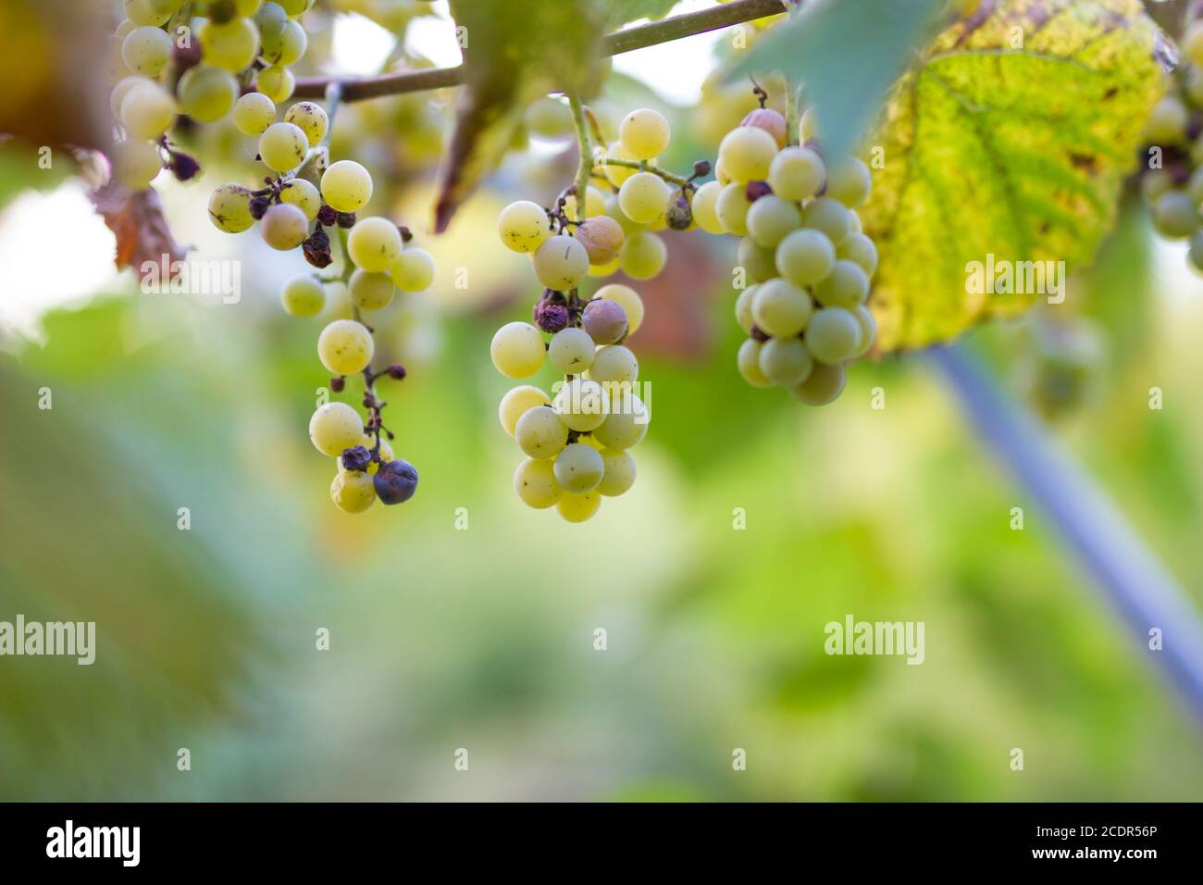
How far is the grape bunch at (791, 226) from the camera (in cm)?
25.6
